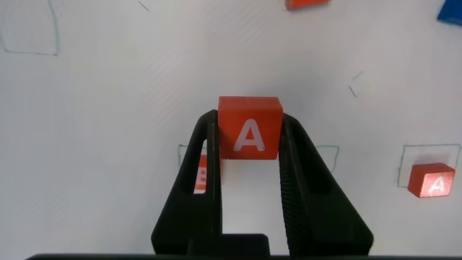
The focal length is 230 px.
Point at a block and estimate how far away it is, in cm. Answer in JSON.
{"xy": [249, 114], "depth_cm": 10.6}
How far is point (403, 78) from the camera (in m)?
0.20
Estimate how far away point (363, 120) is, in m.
0.21
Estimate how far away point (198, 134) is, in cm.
10.6
